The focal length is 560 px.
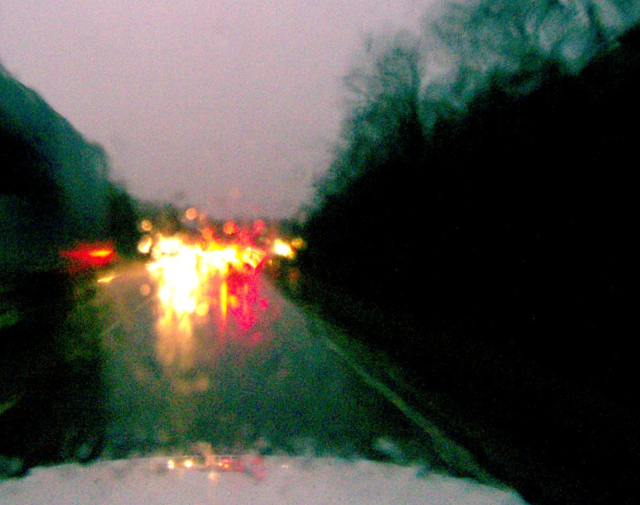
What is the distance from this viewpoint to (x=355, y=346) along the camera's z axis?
903 centimetres

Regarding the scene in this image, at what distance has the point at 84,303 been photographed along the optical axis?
466 inches

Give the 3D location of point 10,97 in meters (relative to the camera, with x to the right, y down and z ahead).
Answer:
(-4.39, -2.17, 7.21)

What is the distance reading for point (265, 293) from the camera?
7299cm

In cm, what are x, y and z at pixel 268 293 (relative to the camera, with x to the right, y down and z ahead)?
(-725, 529, 7305)

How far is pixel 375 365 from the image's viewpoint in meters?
7.74

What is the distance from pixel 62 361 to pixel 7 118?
136 inches

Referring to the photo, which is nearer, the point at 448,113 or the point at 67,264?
the point at 67,264

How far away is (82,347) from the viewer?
26.8ft

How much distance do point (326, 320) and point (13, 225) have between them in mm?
6717

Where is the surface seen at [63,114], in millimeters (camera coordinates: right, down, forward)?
(-4769, -2525, 9636)

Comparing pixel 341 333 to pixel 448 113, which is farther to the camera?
pixel 448 113

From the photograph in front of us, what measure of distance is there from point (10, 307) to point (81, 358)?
4.14 feet

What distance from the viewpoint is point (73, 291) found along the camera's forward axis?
10854mm

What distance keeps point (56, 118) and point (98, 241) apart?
4201 millimetres

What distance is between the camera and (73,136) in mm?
10556

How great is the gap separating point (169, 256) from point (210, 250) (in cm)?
3440

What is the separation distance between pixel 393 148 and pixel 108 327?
68.3ft

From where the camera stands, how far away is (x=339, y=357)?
799cm

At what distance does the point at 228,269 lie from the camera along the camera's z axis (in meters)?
28.4
